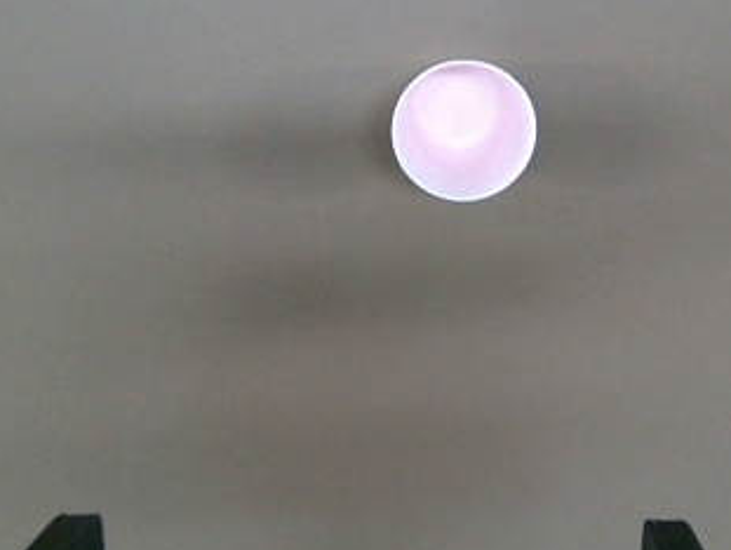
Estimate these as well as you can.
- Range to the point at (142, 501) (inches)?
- The camera is 25.6 inches from the point at (142, 501).
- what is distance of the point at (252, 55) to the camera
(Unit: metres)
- It's 0.545 metres away.
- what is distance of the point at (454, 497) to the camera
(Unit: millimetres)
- Roughly 648 millimetres.
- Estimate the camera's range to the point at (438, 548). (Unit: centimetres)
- 66.3 centimetres from the camera.
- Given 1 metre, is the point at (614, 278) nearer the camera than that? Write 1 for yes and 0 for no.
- 1
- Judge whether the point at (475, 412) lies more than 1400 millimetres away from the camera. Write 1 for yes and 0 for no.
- 0
